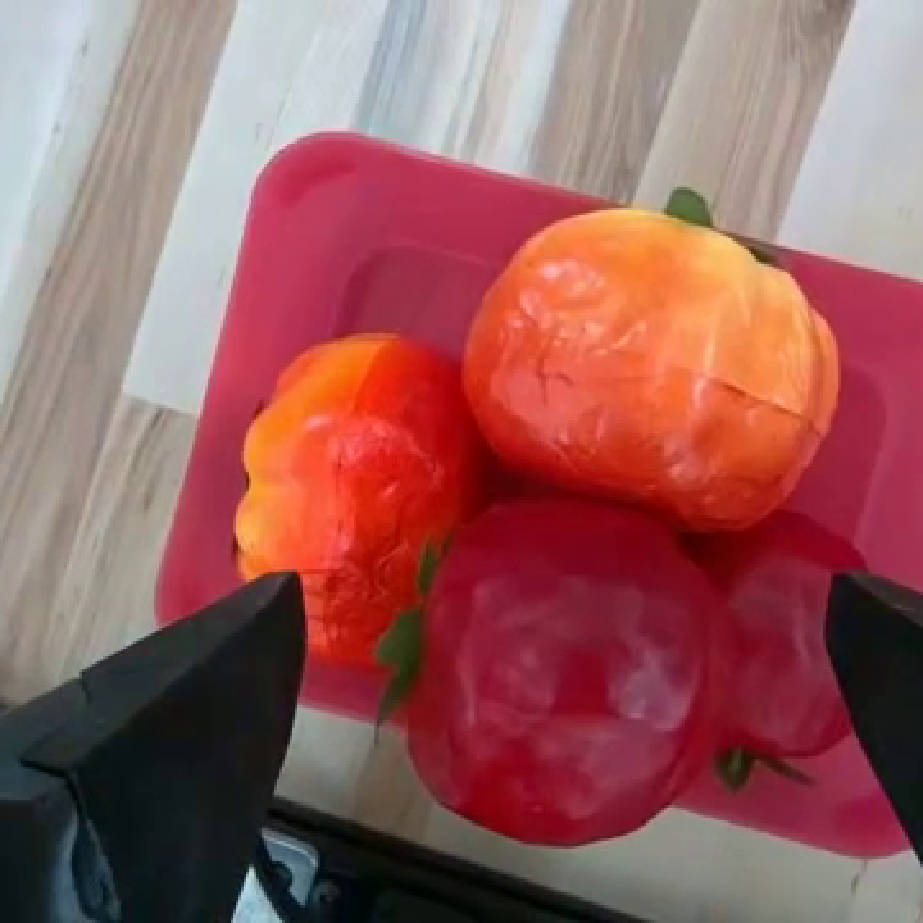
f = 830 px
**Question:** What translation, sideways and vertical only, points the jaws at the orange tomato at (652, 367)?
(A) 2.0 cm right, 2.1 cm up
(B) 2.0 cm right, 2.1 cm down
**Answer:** A

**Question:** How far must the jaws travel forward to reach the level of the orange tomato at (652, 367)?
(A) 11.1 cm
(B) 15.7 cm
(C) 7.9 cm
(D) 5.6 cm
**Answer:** D

